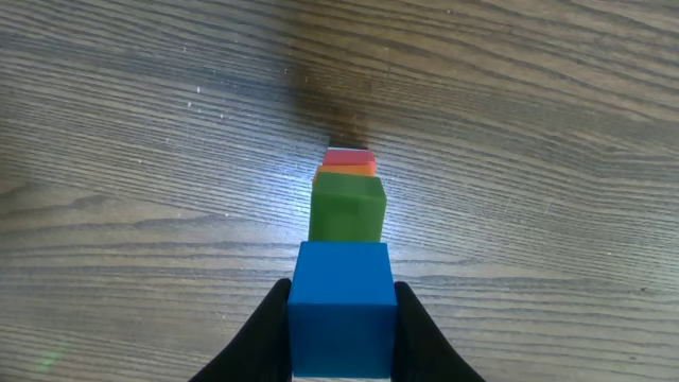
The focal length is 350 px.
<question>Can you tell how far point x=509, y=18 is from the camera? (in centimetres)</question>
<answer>19.2 centimetres</answer>
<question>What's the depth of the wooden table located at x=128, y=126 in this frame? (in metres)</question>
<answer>0.217 metres</answer>
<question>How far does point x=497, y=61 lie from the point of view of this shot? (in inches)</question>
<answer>7.8 inches</answer>
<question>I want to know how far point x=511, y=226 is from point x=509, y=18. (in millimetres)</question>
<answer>128 millimetres</answer>
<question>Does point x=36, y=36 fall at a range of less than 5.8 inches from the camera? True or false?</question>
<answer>false</answer>
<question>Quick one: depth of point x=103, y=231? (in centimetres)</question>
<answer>24.2 centimetres</answer>
